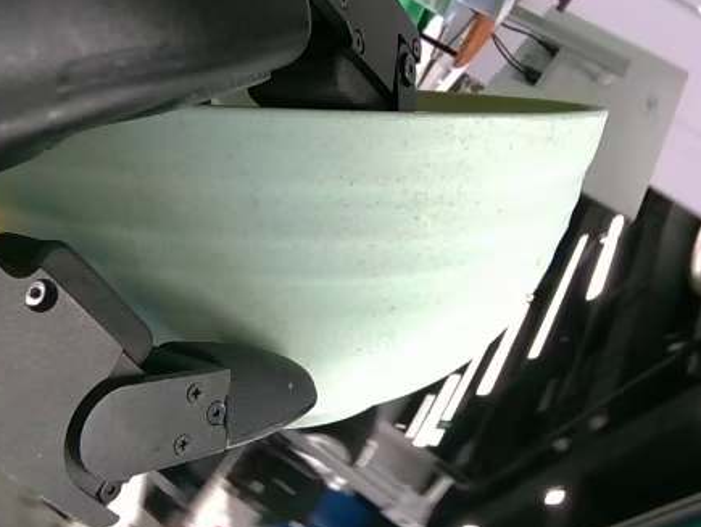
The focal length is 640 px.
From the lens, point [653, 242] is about 5.4 meters away.
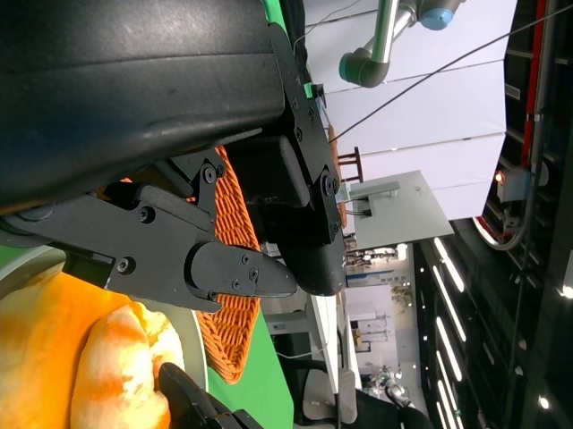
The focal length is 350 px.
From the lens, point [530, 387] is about 4.3 meters away.
